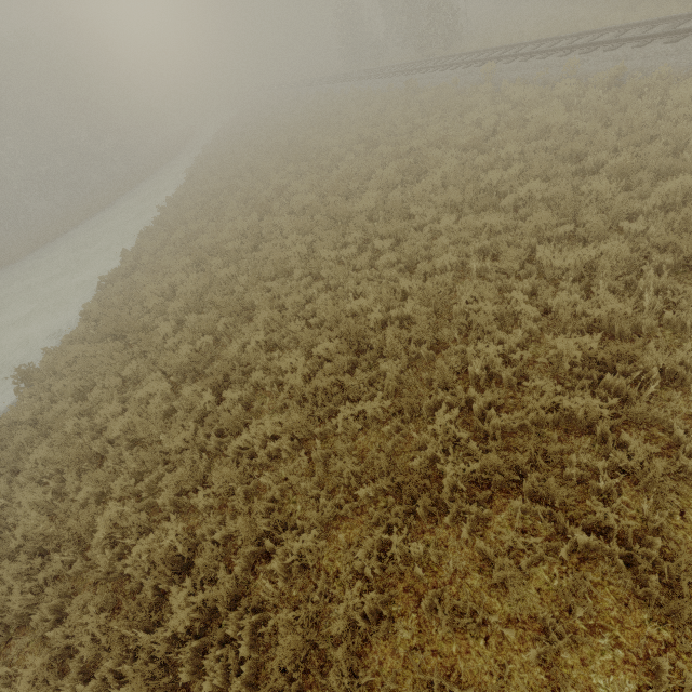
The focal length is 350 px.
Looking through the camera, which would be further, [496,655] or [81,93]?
[81,93]

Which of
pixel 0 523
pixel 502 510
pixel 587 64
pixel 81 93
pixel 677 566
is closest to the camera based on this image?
pixel 677 566

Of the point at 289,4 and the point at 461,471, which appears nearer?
the point at 461,471

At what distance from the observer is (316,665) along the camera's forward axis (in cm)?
395

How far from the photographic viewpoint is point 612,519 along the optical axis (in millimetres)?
3607

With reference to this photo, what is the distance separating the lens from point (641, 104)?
970cm

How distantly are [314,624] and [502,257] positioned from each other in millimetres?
6825

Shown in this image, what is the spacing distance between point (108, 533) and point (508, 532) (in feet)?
20.8

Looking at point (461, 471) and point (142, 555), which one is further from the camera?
point (142, 555)

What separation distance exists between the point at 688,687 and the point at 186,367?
29.2 feet

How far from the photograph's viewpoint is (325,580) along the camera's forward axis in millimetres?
4449

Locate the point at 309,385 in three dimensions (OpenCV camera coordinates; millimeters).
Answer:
(-687, 748, 6559)

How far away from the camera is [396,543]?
4223mm

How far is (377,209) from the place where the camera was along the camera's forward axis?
419 inches

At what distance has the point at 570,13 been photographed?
66.6 feet

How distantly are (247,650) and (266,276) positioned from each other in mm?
8817

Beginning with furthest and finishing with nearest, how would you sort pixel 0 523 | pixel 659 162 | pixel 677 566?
pixel 659 162 → pixel 0 523 → pixel 677 566

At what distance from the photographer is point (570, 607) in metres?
3.56

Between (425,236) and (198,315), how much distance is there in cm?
681

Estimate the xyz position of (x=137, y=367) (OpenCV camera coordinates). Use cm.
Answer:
(-569, 58, 946)

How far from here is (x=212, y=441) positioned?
648 centimetres
